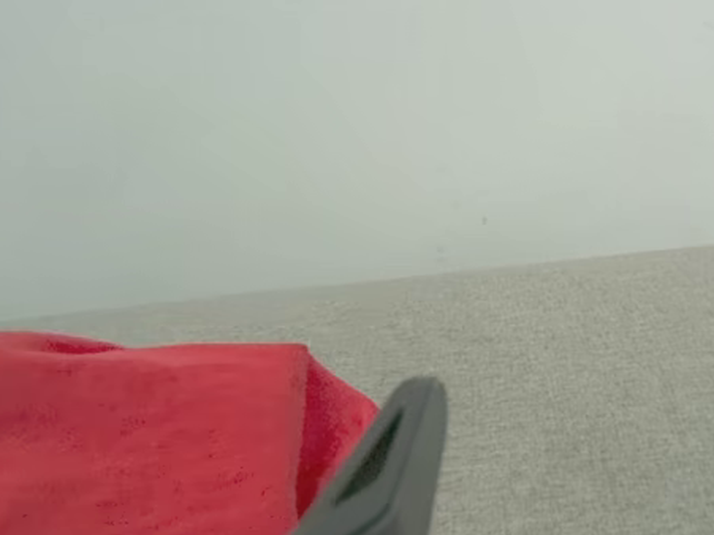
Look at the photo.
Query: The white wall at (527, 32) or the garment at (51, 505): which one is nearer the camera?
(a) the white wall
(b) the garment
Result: (b)
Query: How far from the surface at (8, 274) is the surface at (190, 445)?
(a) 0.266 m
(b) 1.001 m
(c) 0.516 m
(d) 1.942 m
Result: (c)
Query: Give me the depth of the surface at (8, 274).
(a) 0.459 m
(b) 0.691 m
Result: (b)
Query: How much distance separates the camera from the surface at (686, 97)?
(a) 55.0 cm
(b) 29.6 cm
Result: (a)
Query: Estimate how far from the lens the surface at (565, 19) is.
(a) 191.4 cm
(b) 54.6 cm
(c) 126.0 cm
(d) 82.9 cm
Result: (b)
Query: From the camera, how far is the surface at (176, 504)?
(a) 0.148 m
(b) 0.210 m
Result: (b)
